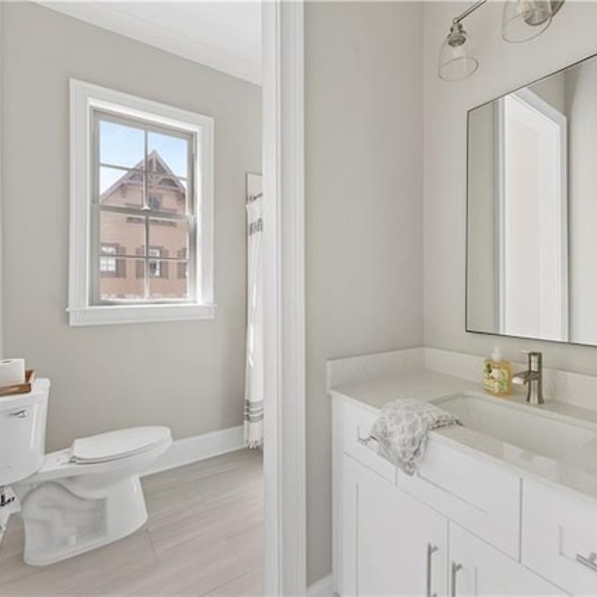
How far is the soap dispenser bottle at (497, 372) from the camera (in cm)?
143.5
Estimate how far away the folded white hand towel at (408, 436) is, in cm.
115.6
